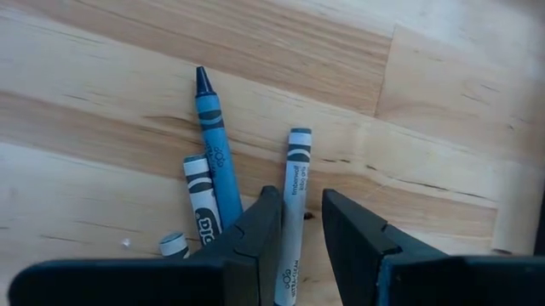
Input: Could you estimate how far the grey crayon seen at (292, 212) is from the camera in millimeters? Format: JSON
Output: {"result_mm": 108}
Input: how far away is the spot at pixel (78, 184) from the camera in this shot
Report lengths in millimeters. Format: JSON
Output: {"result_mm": 96}
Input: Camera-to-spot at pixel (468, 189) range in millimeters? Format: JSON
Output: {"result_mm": 131}
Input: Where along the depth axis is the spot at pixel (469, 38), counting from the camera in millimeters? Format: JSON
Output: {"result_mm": 131}
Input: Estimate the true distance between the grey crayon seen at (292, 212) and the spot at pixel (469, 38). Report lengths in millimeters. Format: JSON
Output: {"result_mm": 118}
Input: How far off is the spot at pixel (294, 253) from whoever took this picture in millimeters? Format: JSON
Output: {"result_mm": 108}
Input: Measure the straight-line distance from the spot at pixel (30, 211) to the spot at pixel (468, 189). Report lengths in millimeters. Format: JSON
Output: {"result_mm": 179}
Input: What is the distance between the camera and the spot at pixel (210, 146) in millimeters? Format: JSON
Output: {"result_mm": 100}
